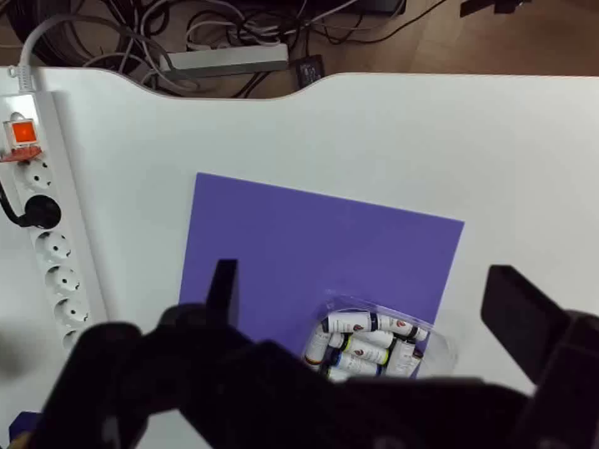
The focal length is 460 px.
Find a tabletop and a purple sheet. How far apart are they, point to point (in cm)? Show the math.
Tabletop: at (581, 156), depth ≈ 52.9 cm
Purple sheet: at (301, 249), depth ≈ 56.1 cm
Offset in the image plane ≈ 34.0 cm
Depth offset = 56.1 − 52.9 = 3.2 cm
Total distance = √(offset in the image plane² + depth offset²) = √(34.0² + 3.2²) = 34.2 cm
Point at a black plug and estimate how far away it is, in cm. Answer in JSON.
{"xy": [42, 211], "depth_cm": 49.6}
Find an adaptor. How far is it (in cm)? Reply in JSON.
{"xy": [69, 230], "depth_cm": 51.8}
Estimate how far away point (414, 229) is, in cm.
55.4
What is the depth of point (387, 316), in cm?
56.2
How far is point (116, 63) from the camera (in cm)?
120.4
